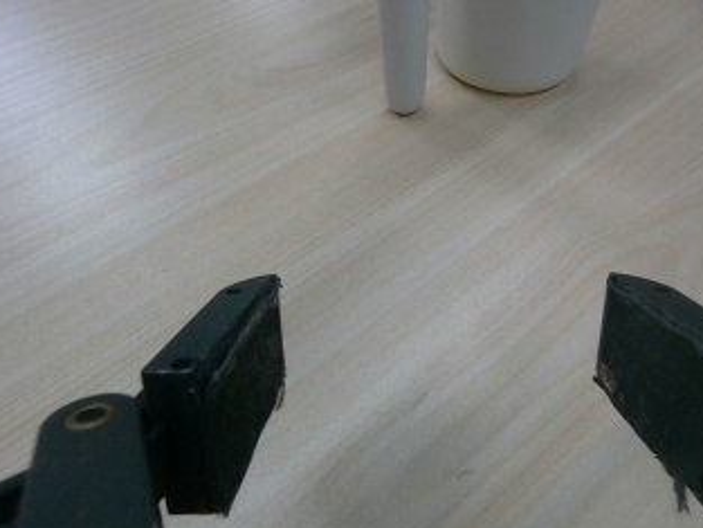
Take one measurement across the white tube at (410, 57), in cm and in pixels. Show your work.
True span: about 1.6 cm
Opposite edges: (385, 57), (425, 57)
Span in the image = 425 - 385 = 40 px
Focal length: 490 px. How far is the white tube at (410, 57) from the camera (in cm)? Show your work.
Distance = focal length * true span / span in the image = 490 * 1.6 / 40 = 19.6 cm
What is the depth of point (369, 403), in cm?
14.1
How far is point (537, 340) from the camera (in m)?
0.154
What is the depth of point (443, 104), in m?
0.224
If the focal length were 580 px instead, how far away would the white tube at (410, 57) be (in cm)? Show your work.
Distance = focal length * true span / span in the image = 580 * 1.6 / 40 = 23.2 cm
